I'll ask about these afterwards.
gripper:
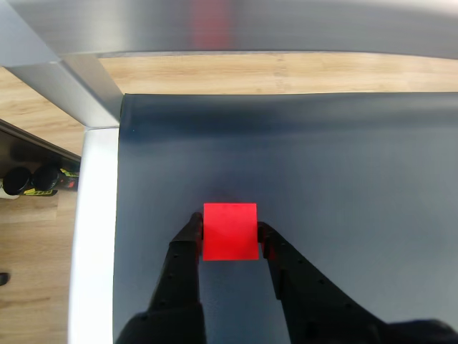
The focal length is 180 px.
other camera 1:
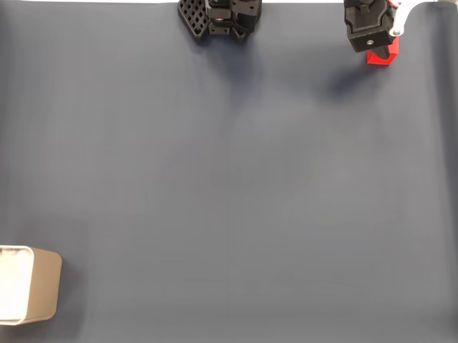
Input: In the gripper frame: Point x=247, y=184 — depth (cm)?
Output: I'd say 17.1 centimeters.
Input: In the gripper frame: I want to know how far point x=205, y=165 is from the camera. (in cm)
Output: That's 17.3 centimeters.
